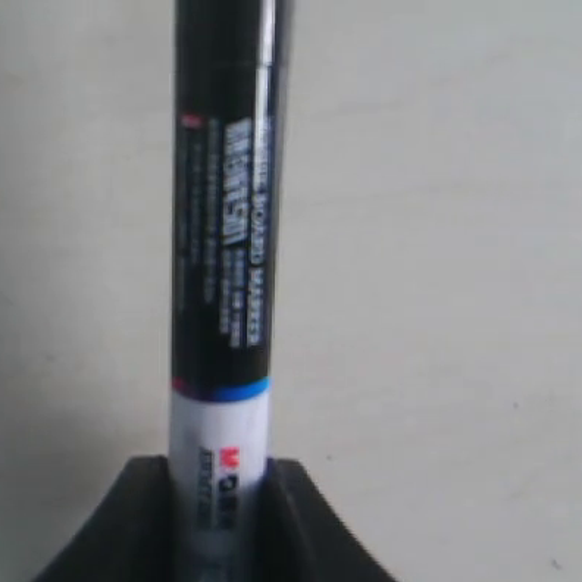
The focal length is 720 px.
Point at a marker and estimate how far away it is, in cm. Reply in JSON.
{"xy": [219, 294], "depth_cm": 9.1}
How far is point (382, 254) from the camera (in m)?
0.129
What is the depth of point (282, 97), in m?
0.089
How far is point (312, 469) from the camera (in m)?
0.140
